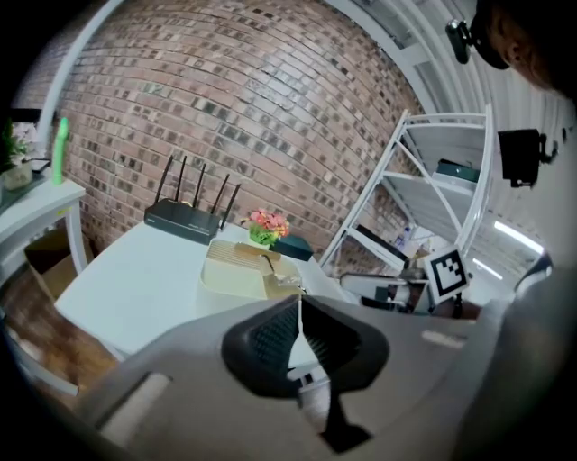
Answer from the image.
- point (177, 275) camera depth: 25.7 cm
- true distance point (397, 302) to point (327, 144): 72.3 cm
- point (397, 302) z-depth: 14.9 cm
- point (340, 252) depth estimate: 96.4 cm
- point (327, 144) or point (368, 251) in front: point (327, 144)
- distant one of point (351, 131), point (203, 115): point (351, 131)
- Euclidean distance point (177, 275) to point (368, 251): 123.6 cm
